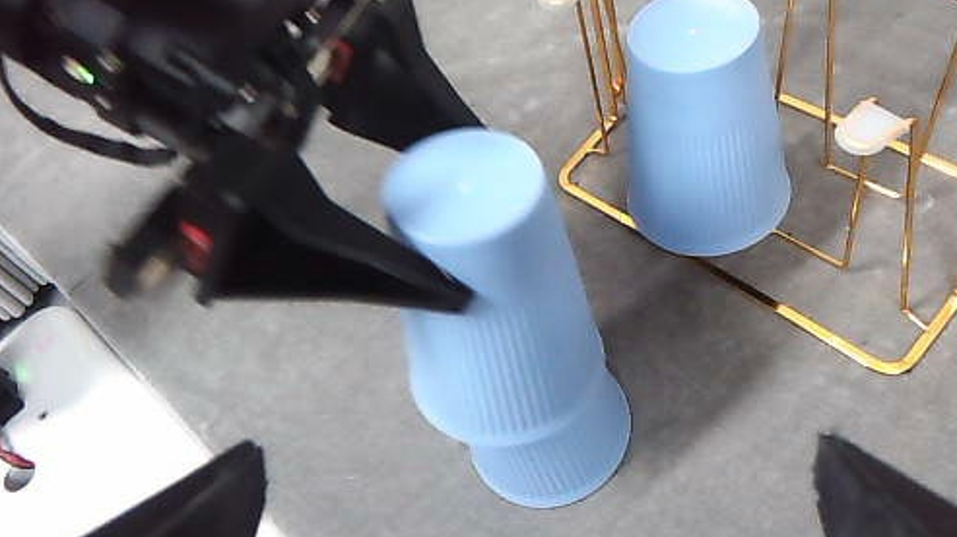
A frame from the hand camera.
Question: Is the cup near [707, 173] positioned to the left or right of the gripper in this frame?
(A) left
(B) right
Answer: B

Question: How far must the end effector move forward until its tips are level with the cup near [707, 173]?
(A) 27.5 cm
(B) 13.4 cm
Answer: A

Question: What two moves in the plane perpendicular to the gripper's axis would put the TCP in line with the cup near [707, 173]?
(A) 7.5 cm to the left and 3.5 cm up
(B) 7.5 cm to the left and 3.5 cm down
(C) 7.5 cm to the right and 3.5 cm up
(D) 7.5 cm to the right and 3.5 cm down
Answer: D

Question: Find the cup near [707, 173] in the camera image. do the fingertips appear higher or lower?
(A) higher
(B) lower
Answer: B

